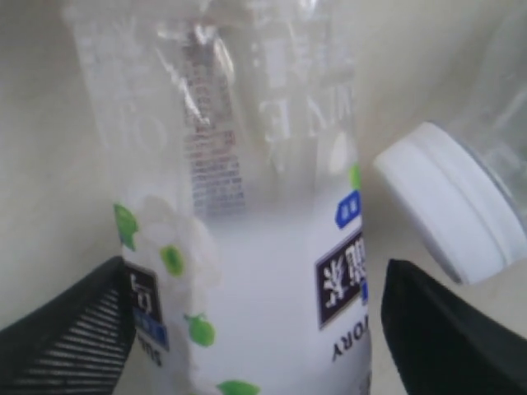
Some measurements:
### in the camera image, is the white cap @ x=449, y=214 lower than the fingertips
no

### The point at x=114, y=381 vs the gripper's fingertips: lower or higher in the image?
lower

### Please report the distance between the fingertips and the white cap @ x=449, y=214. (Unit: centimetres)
5.6 cm

